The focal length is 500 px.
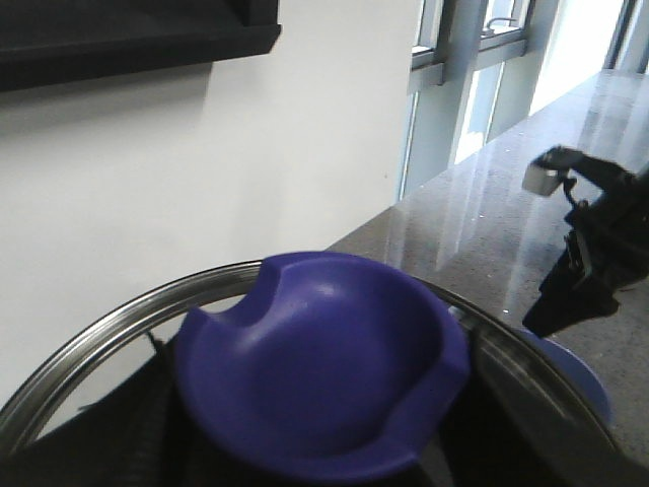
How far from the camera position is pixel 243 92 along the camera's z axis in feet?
1.580

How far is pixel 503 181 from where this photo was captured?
0.952 meters

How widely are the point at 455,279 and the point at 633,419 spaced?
24.8 cm

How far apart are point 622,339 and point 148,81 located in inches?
22.25

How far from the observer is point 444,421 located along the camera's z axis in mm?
103

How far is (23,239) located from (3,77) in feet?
0.460

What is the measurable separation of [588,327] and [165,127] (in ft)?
1.694

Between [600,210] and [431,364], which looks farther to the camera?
[600,210]

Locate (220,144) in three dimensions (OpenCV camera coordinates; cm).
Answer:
(-10.0, -7.5, 48.0)

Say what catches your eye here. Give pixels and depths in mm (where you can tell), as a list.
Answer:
- blue-purple knob [313, 365]: 107 mm
- bowl [578, 375]

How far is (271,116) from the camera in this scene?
52.4cm

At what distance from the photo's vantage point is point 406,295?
0.373 ft

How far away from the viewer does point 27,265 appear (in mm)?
367

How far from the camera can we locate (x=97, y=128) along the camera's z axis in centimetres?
37.5

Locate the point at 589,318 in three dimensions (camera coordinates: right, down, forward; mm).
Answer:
(210, 75, 401)

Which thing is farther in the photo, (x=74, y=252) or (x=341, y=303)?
(x=74, y=252)

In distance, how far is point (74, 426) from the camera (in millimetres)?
72

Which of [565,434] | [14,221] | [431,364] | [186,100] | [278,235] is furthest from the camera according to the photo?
[278,235]
